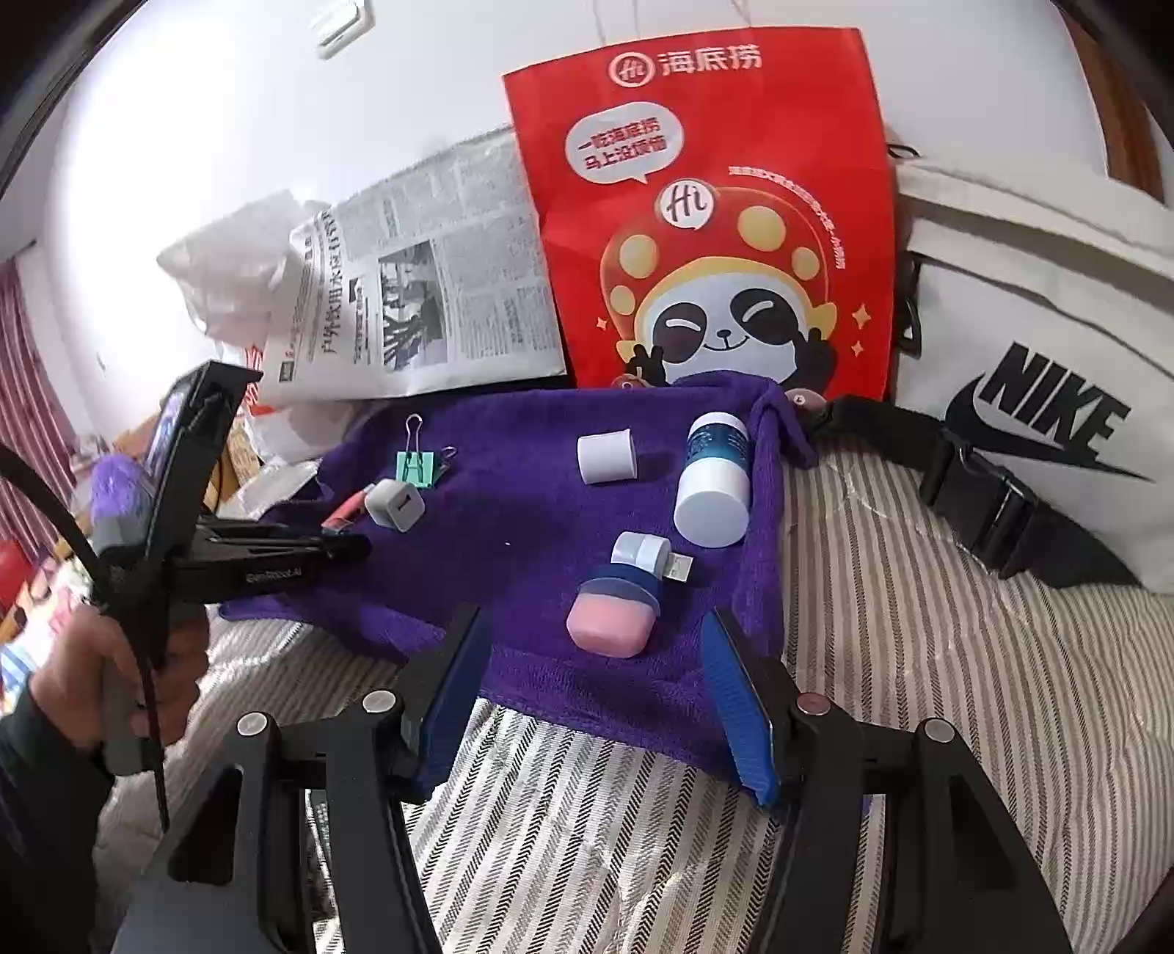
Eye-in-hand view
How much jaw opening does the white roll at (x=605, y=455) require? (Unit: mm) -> Just about 33 mm.
